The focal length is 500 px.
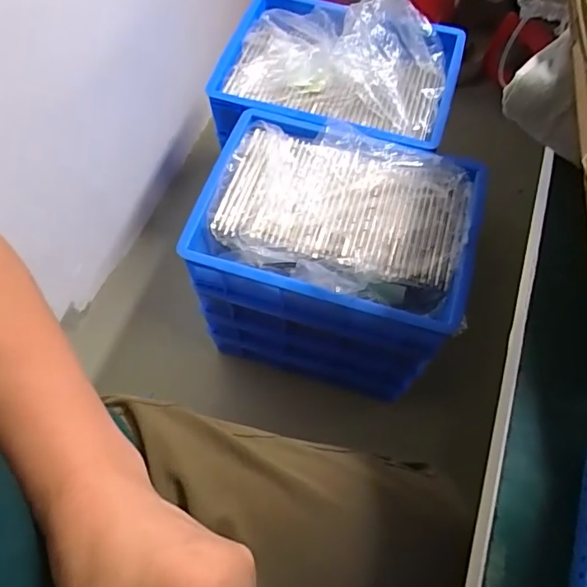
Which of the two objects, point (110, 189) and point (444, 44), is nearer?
point (444, 44)

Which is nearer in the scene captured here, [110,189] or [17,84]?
[17,84]

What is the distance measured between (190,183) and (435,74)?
25.74 inches

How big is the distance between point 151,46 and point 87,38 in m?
0.114

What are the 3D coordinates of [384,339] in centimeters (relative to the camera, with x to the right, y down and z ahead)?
(13.7, 6.9, 75.4)

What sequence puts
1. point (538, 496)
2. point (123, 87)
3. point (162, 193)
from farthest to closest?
point (162, 193)
point (123, 87)
point (538, 496)

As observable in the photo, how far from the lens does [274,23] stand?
0.900 meters

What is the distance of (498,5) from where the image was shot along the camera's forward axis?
134.1cm

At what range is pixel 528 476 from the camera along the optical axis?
0.281 metres

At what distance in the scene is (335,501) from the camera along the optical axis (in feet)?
1.295

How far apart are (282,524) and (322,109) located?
0.665m

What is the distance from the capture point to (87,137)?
0.992m

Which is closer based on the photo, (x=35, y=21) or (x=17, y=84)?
(x=35, y=21)

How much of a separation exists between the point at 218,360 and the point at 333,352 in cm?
30.9

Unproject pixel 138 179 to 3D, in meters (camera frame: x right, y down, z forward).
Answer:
(-0.342, -0.251, 1.117)

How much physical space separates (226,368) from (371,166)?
0.544 metres

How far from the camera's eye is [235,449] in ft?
1.336

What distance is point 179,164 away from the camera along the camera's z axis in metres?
1.271

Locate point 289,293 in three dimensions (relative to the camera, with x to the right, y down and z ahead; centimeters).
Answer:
(-0.6, 0.0, 72.8)

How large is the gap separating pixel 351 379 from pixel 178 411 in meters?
0.596

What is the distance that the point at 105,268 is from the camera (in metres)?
1.170

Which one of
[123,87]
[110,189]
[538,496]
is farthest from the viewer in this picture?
[110,189]

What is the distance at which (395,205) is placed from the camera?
29.70 inches
